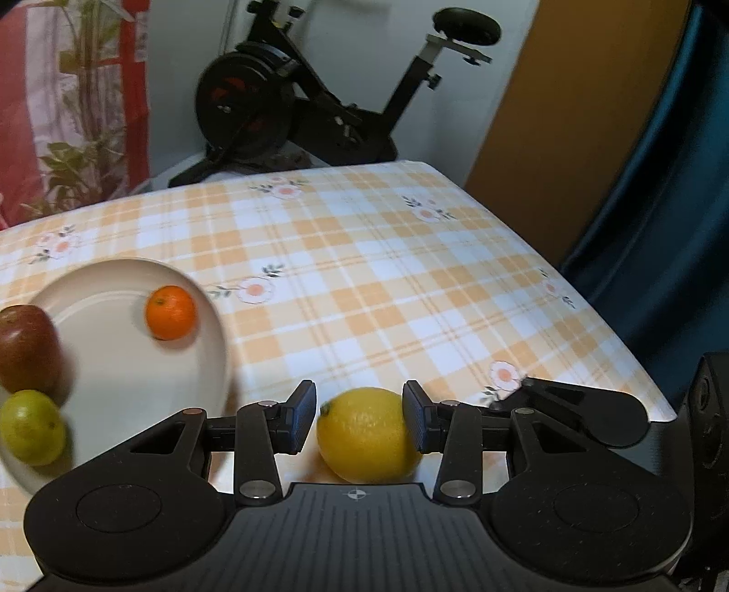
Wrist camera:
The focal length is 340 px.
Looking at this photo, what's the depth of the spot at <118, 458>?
About 0.060 m.

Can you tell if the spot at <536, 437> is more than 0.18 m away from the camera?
No.

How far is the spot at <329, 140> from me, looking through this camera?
About 1.094 m.

